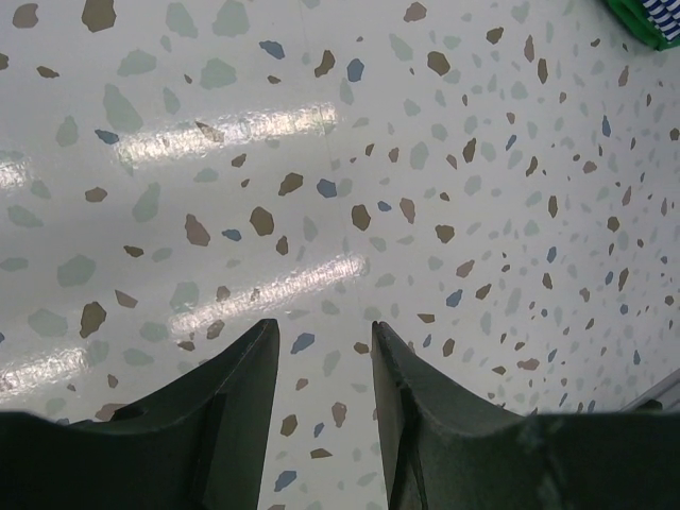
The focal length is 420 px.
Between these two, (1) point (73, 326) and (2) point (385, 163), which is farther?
(2) point (385, 163)

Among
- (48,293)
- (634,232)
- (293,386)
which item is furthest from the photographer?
(634,232)

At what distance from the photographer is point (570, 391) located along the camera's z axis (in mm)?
436

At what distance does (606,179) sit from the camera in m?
0.413

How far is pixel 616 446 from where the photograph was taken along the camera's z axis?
3.2 cm

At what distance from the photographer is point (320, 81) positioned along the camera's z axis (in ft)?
0.876

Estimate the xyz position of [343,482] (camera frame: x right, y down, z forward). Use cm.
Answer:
(-0.2, 17.5, 32.1)

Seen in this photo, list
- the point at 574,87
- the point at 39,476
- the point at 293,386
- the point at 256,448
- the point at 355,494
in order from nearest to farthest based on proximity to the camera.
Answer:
the point at 39,476, the point at 256,448, the point at 293,386, the point at 355,494, the point at 574,87

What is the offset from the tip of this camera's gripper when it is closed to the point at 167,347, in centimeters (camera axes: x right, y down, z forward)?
(-10.0, 2.9, 10.0)

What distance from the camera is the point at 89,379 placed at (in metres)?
0.232

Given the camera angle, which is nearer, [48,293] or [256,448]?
[256,448]

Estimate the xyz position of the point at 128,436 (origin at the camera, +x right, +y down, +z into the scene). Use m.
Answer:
(-0.023, 0.019, 0.043)

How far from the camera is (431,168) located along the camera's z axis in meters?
0.316

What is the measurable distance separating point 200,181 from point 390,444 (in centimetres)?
19.9

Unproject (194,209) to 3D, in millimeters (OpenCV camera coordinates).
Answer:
(-90, -29, 244)

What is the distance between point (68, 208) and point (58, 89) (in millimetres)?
60

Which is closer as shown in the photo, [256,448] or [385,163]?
[256,448]

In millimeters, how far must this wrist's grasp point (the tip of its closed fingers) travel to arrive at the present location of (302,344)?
146

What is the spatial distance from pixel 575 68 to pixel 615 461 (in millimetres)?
430

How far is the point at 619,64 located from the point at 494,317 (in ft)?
0.908

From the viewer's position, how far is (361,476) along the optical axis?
1.075 ft

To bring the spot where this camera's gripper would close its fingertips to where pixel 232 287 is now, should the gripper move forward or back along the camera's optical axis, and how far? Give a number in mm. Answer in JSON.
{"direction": "forward", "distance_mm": 112}

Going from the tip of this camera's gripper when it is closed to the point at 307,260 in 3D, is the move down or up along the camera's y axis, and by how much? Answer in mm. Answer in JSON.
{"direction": "up", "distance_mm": 23}

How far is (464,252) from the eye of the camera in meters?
0.343

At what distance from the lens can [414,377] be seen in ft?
0.299

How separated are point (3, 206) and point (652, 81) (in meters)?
0.558

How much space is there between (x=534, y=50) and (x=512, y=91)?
0.141 ft
